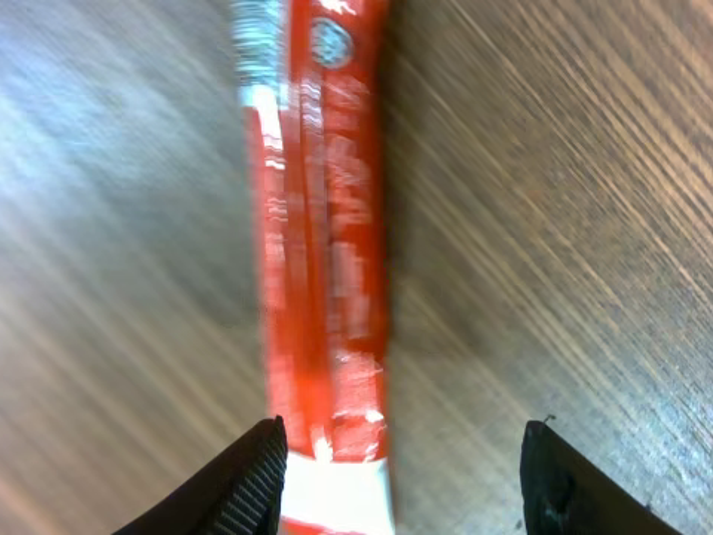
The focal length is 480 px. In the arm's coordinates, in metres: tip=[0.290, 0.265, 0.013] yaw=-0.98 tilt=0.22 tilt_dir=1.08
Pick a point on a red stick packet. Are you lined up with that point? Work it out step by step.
Red stick packet: pixel (306, 39)
Spot straight below the gripper: (413, 380)
Error right in the image ≈ -0.021 m
Error up in the image ≈ 0.077 m
Image right, in the arm's axes = (cos(yaw), sin(yaw)) = (cos(-0.98), sin(-0.98)) = (0.557, -0.830)
Image up, in the arm's axes = (-sin(yaw), cos(yaw)) = (0.830, 0.557)
Move = error right * image right + error up * image up = -0.021 * (0.557, -0.830) + 0.077 * (0.830, 0.557) = (0.052, 0.060) m
Goal = tip + move = (0.290, 0.265) + (0.052, 0.060) = (0.342, 0.325) m
Distance to move = sqrt(0.052^2 + 0.060^2) = 0.079 m
Lined up (within 0.02 m)? 0.079 >= 0.02, so no
